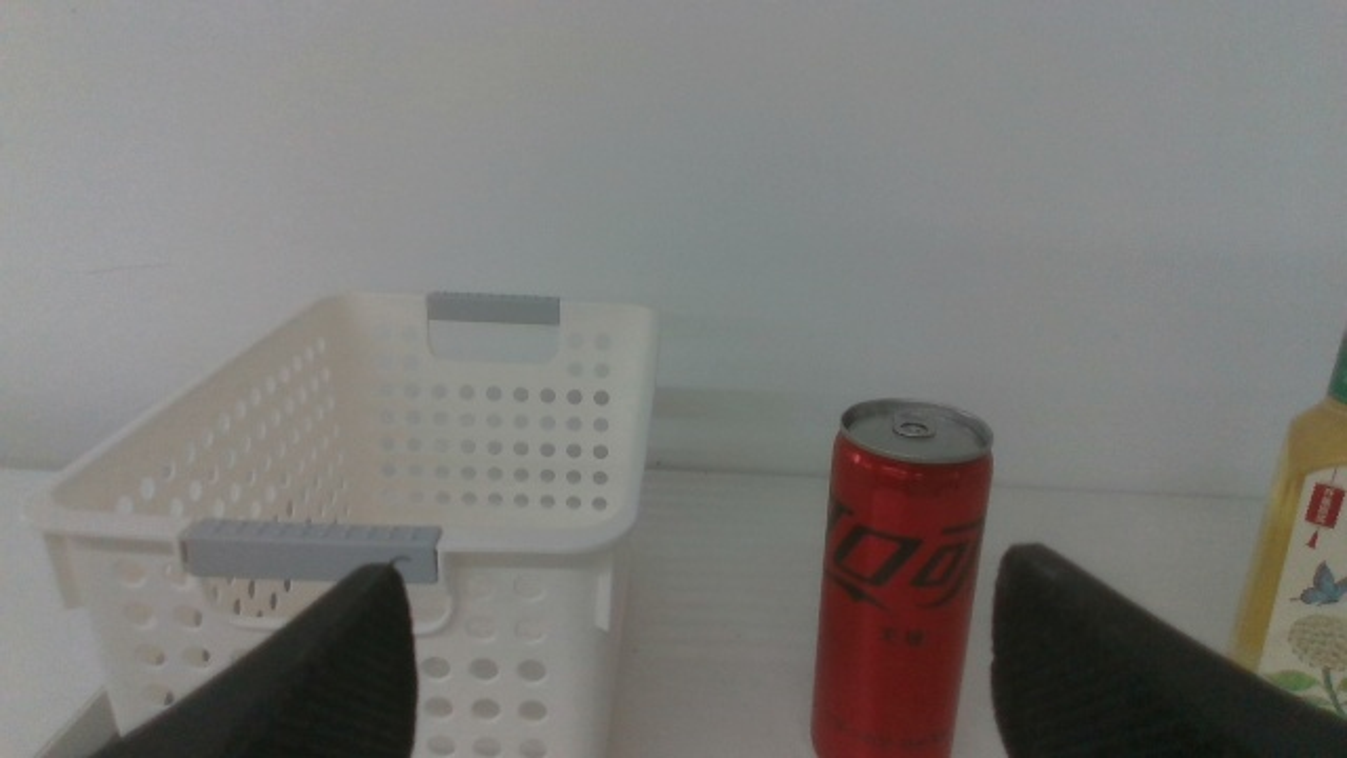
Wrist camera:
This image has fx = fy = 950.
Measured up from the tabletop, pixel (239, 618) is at 101 mm.
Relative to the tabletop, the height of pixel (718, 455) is 0 mm.
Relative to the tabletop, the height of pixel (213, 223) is 150 mm.
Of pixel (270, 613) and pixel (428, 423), pixel (270, 613) is higher.
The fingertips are 210 mm off the tabletop.
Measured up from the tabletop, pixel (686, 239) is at 152 mm.
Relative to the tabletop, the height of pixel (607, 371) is 100 mm.
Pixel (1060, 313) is 114 mm above the tabletop.
